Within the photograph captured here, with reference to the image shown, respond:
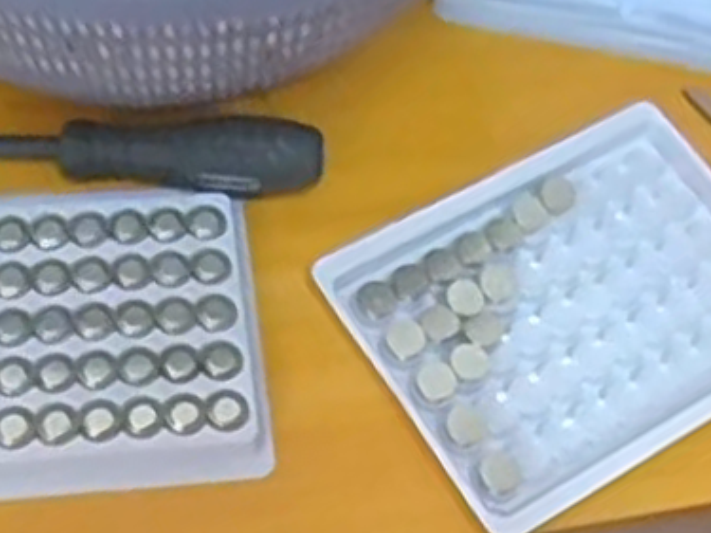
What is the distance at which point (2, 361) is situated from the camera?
0.334 metres

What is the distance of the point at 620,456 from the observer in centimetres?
35.1

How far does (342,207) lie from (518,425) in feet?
0.319

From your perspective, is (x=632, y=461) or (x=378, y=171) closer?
(x=632, y=461)

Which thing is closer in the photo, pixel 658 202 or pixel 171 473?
pixel 171 473

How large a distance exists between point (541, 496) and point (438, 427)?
0.033m

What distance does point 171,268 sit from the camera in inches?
14.02

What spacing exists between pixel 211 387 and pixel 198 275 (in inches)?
1.43

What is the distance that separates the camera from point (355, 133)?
41.5 centimetres

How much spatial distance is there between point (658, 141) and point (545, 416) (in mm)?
106

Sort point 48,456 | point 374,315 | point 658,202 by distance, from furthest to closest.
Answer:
point 658,202
point 374,315
point 48,456

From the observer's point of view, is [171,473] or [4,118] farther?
[4,118]

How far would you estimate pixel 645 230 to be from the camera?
1.285ft

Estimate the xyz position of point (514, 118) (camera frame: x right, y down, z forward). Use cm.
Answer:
(5.4, -5.0, 42.6)

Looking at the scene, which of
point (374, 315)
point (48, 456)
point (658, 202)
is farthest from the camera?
point (658, 202)

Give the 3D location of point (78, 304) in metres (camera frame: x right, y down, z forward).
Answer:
(-0.079, 0.011, 0.346)

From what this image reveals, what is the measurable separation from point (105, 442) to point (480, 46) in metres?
0.193

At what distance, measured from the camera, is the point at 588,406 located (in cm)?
35.6

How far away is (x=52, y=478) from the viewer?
0.321m

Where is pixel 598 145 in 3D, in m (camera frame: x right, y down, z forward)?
(0.077, -0.038, 0.399)

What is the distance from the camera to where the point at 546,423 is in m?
0.351

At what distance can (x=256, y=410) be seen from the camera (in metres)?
0.338

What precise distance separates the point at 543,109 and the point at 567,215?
5.6 cm
